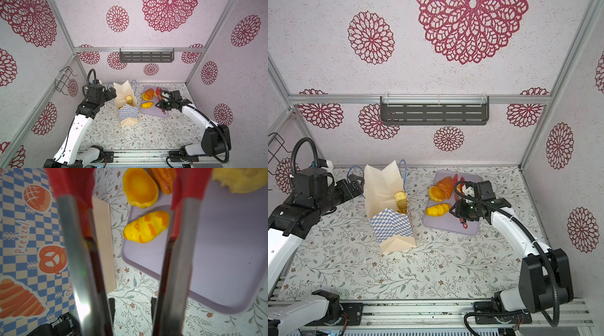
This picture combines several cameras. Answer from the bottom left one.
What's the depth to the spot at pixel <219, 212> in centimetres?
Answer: The camera is 16.8 cm from the spot at pixel <219, 212>.
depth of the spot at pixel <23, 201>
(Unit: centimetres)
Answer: 16.3 cm from the camera.
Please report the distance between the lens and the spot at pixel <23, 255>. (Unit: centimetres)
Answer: Depth: 15.1 cm.
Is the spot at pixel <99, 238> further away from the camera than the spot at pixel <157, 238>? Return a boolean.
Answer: True
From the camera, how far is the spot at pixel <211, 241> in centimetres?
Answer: Depth: 17.3 cm.
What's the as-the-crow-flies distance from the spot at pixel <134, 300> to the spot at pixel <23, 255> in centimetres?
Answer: roughly 25.1 cm
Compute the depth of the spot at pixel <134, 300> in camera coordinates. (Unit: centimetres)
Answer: Roughly 26.8 cm.
